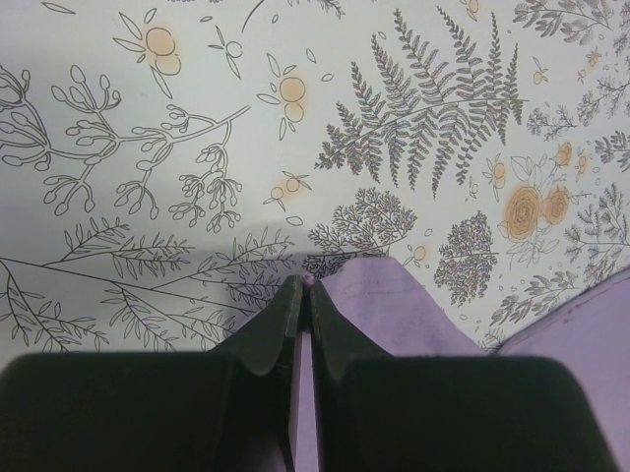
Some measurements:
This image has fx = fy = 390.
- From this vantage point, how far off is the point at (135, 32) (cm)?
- around 14.2 cm
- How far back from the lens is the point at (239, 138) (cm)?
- around 16.8 cm
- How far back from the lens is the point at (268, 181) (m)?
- around 0.179 m
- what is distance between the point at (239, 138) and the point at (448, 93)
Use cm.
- around 12.7 cm
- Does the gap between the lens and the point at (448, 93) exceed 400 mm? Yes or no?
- no
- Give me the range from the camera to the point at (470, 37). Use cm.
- around 21.8 cm
